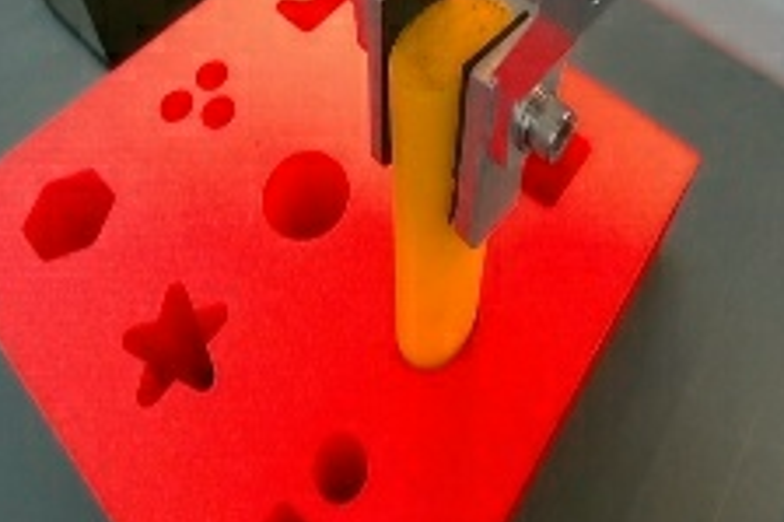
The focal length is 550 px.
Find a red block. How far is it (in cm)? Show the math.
Location: (208, 341)
Opposite edges: (7, 155), (534, 468)
Span in the image = √((534 - 7)² + (468 - 155)²) = 613 px
True span ≈ 23.3 cm
Depth = focal length × true span / span in the image = 550 × 23.3 / 613 = 20.9 cm
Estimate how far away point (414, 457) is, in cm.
17.5
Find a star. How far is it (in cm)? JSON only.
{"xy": [173, 348], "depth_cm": 20.8}
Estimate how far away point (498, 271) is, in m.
0.206
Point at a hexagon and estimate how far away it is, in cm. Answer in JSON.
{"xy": [68, 211], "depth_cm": 23.3}
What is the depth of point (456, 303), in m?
0.170
